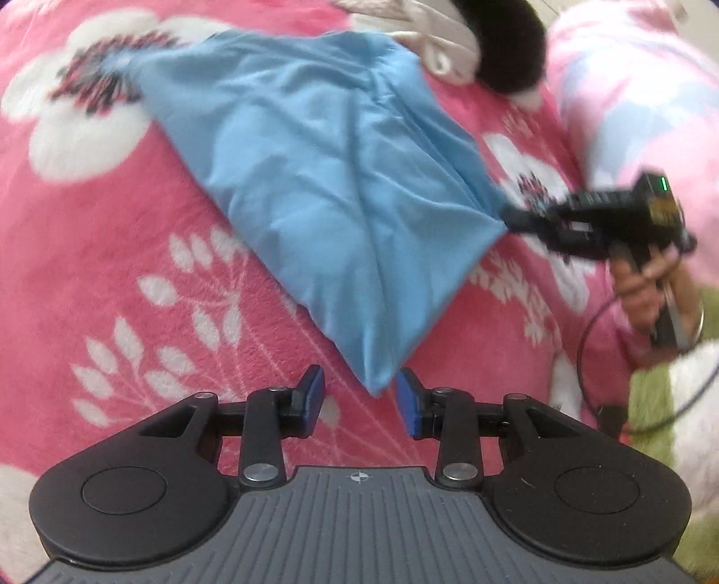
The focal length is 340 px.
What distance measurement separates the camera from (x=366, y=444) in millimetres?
170

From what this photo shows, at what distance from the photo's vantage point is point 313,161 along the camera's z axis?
0.637 ft

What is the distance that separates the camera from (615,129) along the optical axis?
0.404 meters

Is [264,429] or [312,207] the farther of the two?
[312,207]

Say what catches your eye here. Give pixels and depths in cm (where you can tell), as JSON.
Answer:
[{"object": "cream garment", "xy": [431, 40], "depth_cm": 36.6}, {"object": "pink blanket", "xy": [112, 269], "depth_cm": 13.6}, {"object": "pale pink pillow", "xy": [629, 90]}, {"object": "thin black cable", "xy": [579, 361]}, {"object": "blue cloth", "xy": [314, 189], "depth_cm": 18.9}]

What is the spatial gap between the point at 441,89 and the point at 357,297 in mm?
348

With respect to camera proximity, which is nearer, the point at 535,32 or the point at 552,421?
the point at 552,421

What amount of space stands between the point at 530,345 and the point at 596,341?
17.4cm

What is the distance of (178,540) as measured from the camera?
0.131ft

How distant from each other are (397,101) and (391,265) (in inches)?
5.84

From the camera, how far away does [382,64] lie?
0.866ft

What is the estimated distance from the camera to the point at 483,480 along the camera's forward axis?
60 millimetres

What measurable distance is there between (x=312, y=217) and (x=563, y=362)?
29.6cm

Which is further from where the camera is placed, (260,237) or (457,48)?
(457,48)

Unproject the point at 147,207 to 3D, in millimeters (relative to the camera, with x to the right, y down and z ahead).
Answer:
(-119, -47, 154)

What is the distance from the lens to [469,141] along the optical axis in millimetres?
261

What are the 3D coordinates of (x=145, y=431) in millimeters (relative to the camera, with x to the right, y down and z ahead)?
(-55, 35, 67)

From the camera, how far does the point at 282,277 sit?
177 mm
